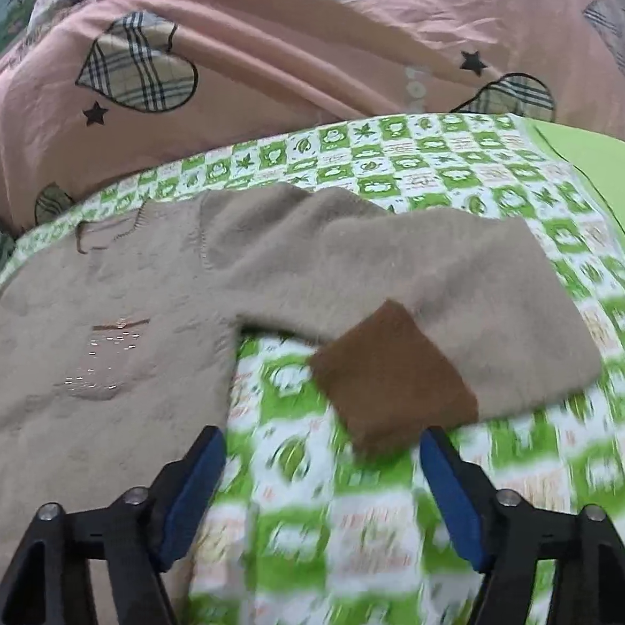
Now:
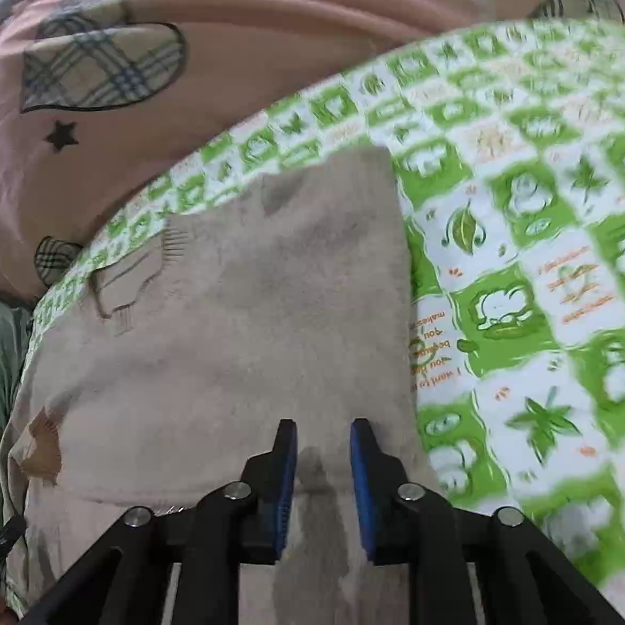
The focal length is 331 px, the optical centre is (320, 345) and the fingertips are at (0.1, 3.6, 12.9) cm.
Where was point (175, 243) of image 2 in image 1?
[145, 217]
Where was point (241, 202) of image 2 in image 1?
[192, 202]
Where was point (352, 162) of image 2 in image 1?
[260, 194]
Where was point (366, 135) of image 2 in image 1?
[279, 179]
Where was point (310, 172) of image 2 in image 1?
[234, 194]
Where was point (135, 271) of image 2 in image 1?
[113, 228]
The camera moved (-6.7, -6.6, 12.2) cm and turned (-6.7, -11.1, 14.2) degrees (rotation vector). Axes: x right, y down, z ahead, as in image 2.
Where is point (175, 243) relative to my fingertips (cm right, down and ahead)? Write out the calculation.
Same point in image 1: (145, 217)
Lens distortion: too large to triangulate
Depth by eye ≈ 24.7 cm
Right of the camera ≈ -12.1 cm
Down from the camera ≈ -8.5 cm
From the fingertips = (right, down, depth) − fingertips = (-12.1, -8.5, 24.7) − (0.1, 3.6, 12.9) = (-12.2, -12.1, 11.8) cm
Between the fingers? no
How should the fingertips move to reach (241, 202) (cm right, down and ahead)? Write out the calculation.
Same point in image 1: (192, 202)
Lens distortion: too large to triangulate
Depth by eye ≈ 21.8 cm
Right of the camera ≈ -5.7 cm
Down from the camera ≈ -10.3 cm
From the fingertips = (right, down, depth) − fingertips = (-5.7, -10.3, 21.8) − (0.1, 3.6, 12.9) = (-5.8, -13.9, 8.9) cm
Between the fingers? no
